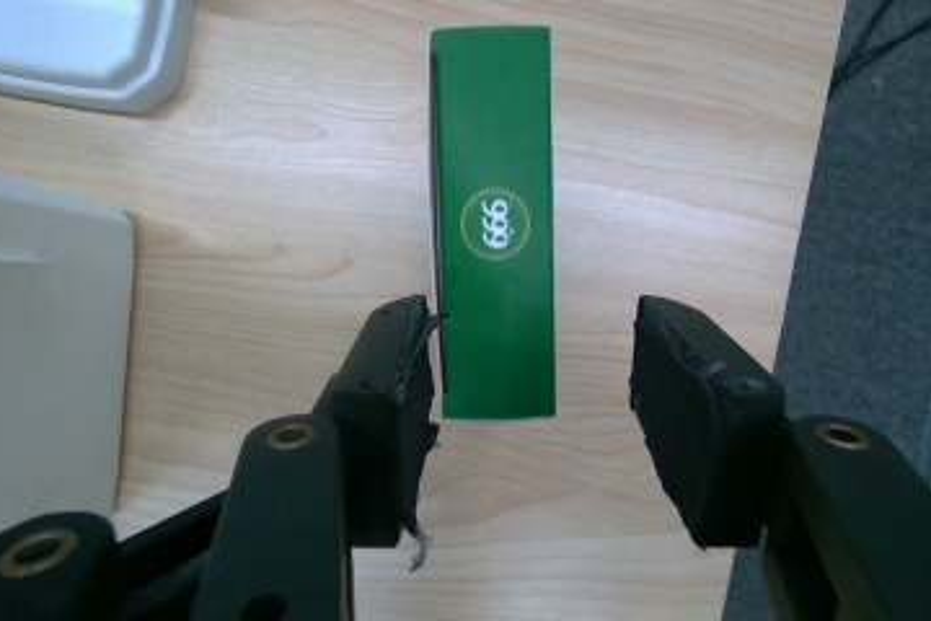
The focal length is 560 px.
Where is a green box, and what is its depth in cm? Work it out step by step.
Location: (490, 60)
Endpoints: (436, 223), (552, 221)
Span in the image = √((552 − 436)² + (223 − 221)²) = 116 px
True span ≈ 2.7 cm
Distance from the camera = focal length × true span / span in the image = 560 × 2.7 / 116 = 13.0 cm
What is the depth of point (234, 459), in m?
0.274
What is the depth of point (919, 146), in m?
0.920
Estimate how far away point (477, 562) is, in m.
0.279
